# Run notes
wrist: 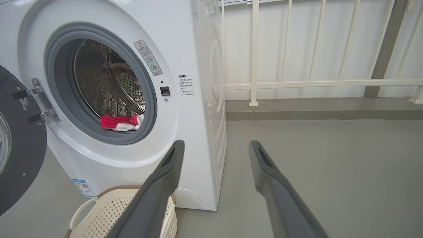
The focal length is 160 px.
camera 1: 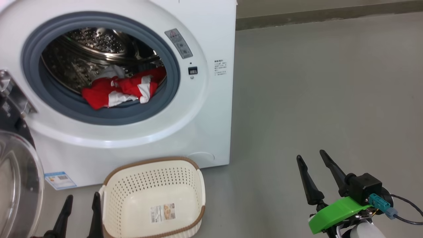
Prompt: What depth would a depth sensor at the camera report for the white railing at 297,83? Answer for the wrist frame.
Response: 121.7 cm.

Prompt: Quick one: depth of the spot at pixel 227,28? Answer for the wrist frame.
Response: 120.2 cm.

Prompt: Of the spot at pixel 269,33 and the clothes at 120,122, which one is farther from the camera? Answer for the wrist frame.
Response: The spot at pixel 269,33.

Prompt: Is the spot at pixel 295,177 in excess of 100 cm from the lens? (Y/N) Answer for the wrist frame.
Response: N.

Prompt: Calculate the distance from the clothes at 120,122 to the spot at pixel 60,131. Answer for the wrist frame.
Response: 19.6 cm.

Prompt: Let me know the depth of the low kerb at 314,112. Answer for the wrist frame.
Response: 114.2 cm.

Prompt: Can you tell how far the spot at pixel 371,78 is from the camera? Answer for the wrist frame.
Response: 111.1 cm.

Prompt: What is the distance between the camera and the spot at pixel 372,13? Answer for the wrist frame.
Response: 95.4 cm.

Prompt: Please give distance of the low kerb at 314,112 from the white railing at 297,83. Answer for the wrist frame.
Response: 25.2 cm.

